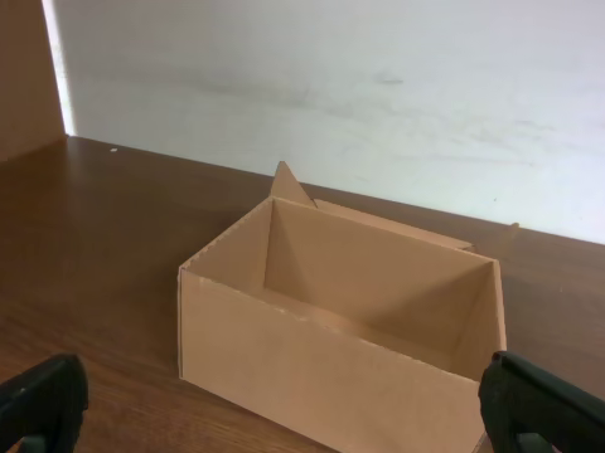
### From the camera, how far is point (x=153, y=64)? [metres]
around 0.621m

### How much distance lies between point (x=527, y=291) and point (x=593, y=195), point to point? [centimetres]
around 21.1cm

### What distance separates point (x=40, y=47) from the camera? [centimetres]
around 62.3cm

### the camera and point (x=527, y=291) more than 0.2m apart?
yes

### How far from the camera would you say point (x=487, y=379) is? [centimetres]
around 9.5cm

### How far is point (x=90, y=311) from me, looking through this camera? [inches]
around 13.6in

